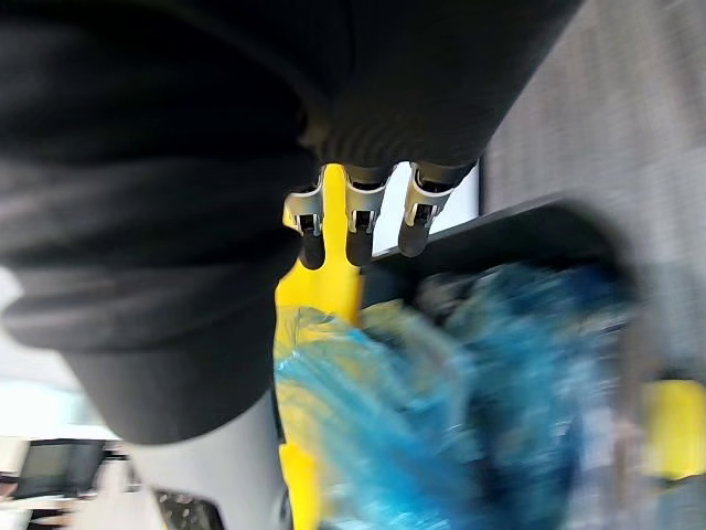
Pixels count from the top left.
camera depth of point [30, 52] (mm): 32
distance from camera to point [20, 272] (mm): 43
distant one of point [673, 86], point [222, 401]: point [673, 86]
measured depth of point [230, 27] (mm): 40
